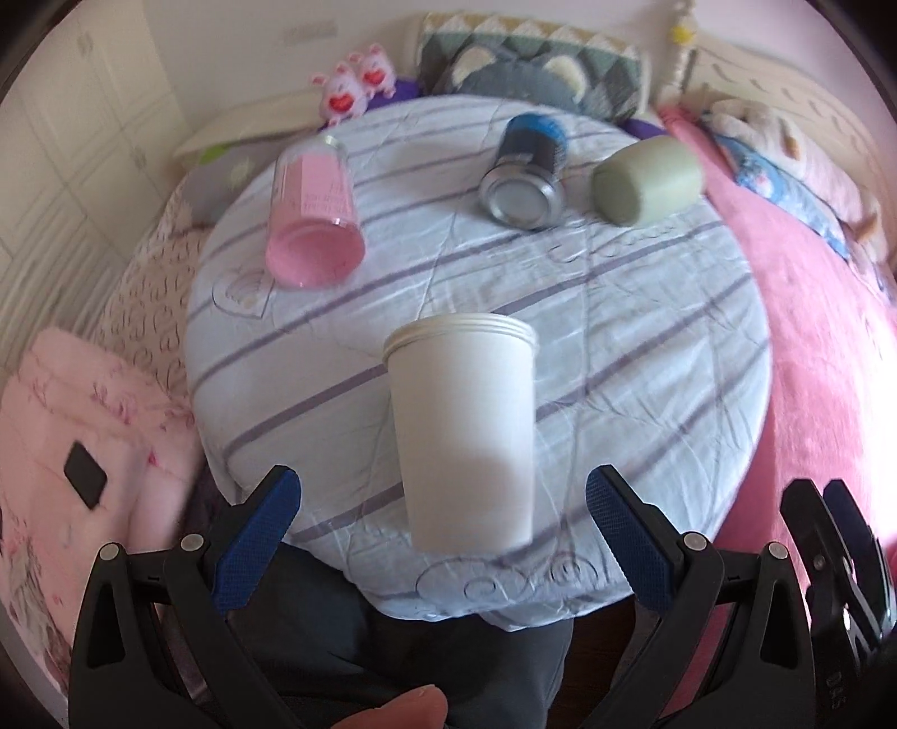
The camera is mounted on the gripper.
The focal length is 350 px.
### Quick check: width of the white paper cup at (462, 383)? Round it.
6 cm

